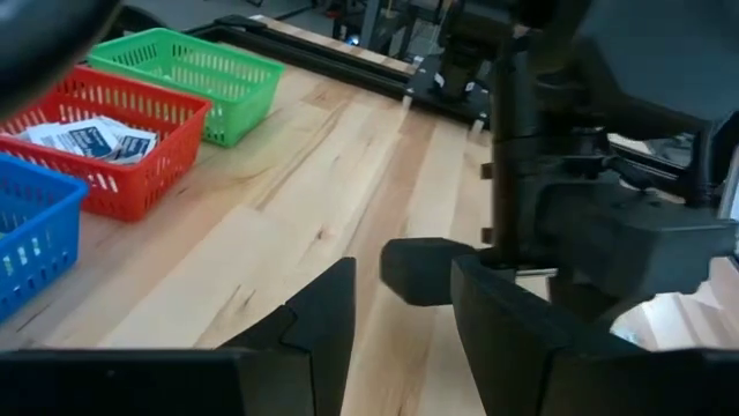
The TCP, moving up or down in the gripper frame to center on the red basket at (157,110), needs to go 0.028 m up.
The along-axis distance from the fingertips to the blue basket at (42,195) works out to 0.108 m.
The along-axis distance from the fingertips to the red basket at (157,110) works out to 0.231 m.
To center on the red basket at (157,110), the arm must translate left.
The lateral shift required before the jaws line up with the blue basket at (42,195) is 0.202 m to the left.
